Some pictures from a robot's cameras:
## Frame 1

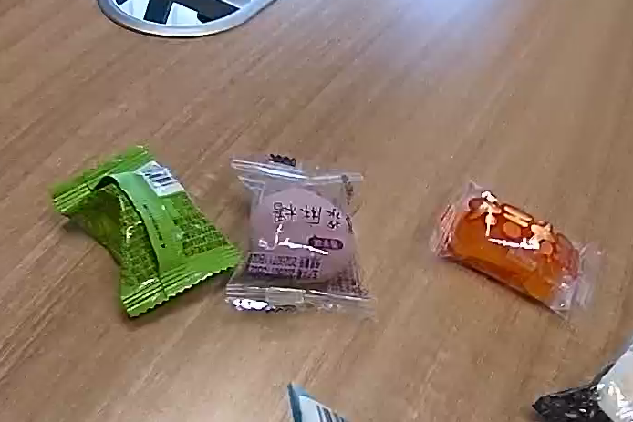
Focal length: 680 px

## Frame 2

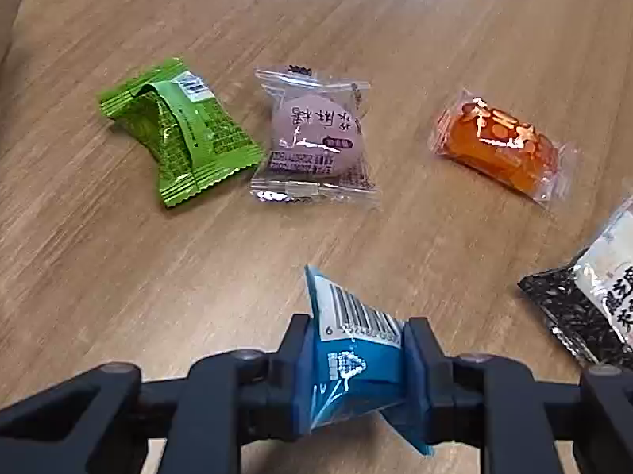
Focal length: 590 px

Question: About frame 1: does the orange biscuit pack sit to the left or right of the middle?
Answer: Right.

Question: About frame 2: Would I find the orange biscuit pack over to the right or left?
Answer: Right.

